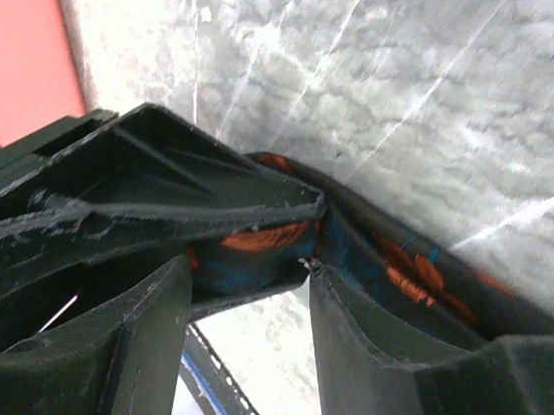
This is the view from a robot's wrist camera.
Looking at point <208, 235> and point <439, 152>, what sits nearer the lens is point <439, 152>.
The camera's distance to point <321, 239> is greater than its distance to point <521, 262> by 52 mm.
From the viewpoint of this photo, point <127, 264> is 173 mm away.
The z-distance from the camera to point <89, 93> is 382 mm.
